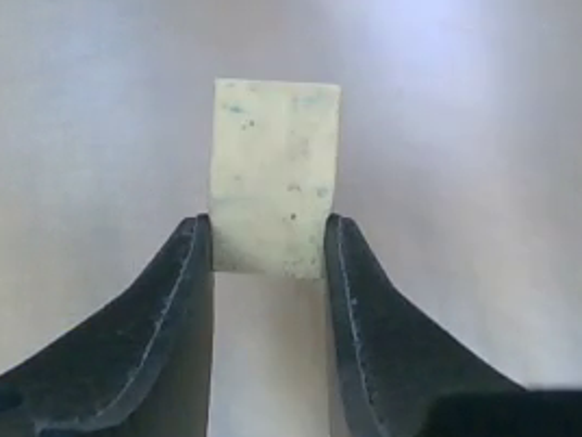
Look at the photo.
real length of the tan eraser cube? It measures roughly 3.4 cm.
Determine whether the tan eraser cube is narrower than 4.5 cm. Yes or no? Yes
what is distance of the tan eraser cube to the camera 14.9 cm, roughly.
